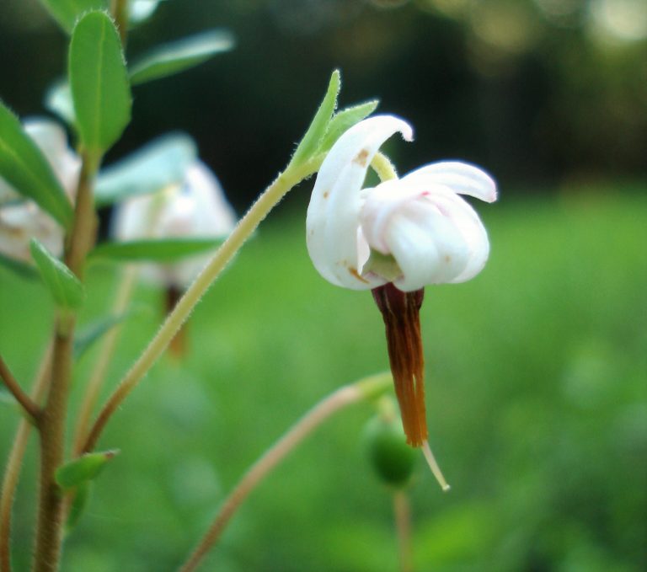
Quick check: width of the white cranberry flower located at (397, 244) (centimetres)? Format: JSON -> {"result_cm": 0.6}
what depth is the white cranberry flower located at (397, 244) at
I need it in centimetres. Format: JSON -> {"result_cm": 4.2}
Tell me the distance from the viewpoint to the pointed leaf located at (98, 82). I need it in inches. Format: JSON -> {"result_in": 2.1}
